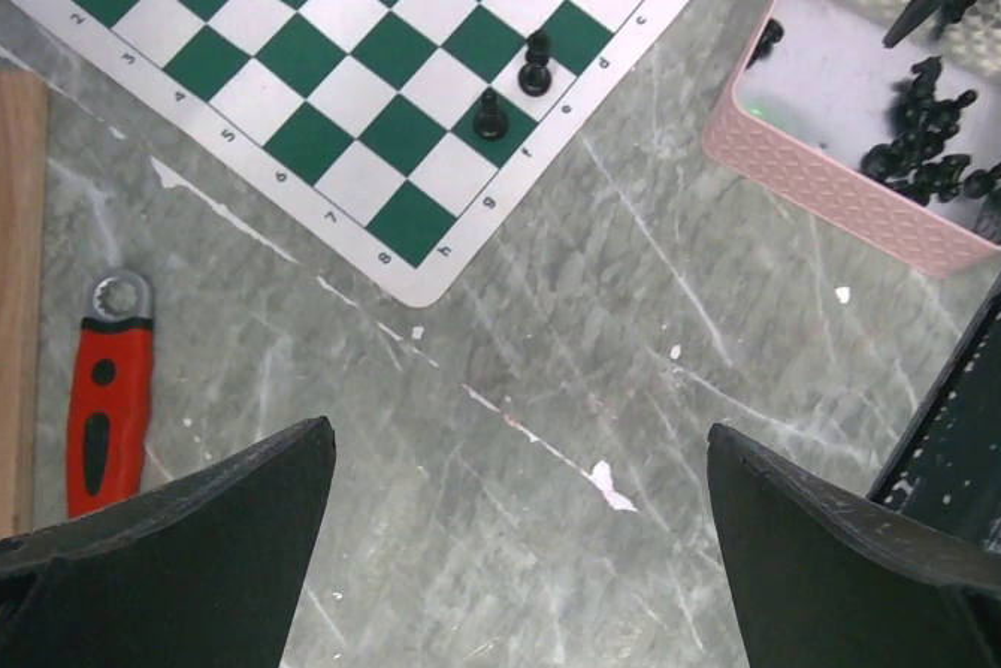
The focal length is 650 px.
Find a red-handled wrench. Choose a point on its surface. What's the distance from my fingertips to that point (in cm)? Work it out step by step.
Where the fingertips would meet: pixel (518, 438), depth: about 14.9 cm
Red-handled wrench: pixel (109, 411), depth: about 32.1 cm
Forward = object depth - fingertip depth = 32.1 - 14.9 = 17.2 cm
Right of the fingertips: about -21.2 cm
Down from the fingertips: about 0.7 cm
Straight-line distance = sqrt(forward^2 + right^2 + down^2) = sqrt(17.2^2 + (-21.2)^2 + 0.7^2) = 27.3 cm
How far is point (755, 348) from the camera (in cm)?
36.6
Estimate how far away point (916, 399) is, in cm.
36.9
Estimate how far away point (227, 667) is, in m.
0.10
